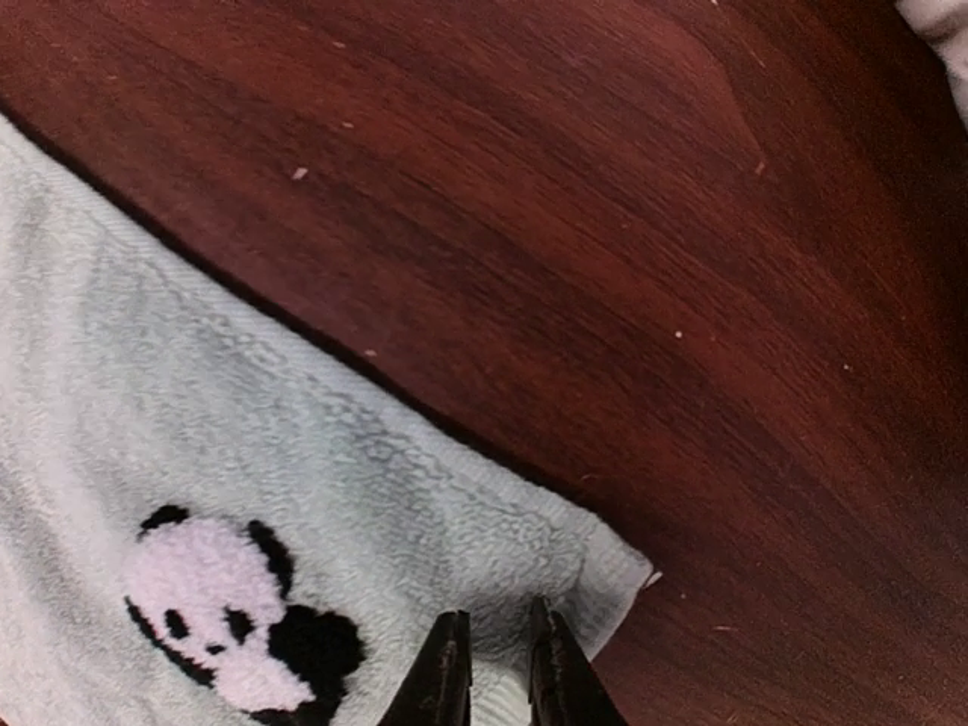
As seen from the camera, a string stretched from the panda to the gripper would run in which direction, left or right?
right
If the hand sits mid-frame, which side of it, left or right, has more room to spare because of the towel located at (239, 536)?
right
